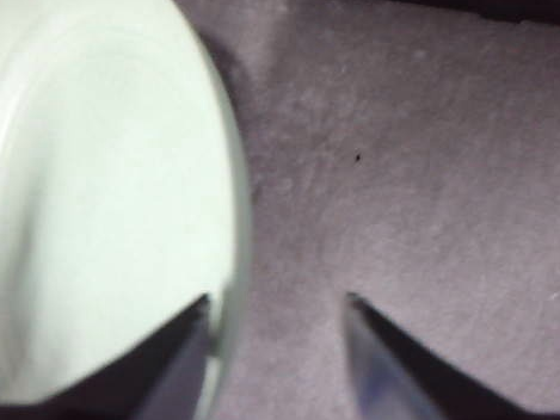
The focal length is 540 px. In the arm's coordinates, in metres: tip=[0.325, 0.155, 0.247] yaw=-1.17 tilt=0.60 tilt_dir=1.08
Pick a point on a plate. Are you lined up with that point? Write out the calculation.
Plate: pixel (74, 170)
Where the gripper would land if lowered vertically: (427, 272)
Offset right in the picture ≈ -0.116 m
Offset up in the picture ≈ 0.046 m
Picture right, in the arm's axes = (cos(yaw), sin(yaw)) = (cos(-1.17), sin(-1.17)) = (0.390, -0.921)
Picture up, in the arm's axes = (-sin(yaw), cos(yaw)) = (0.921, 0.390)
Move = offset right × picture right + offset up × picture up = -0.116 × (0.390, -0.921) + 0.046 × (0.921, 0.390) = (-0.003, 0.125) m
Target = tip + move = (0.325, 0.155) + (-0.003, 0.125) = (0.322, 0.280) m
Distance to move = √((-0.003)² + 0.125²) = 0.125 m
Lined up (within 0.02 m)? 0.125 ≥ 0.02, so no
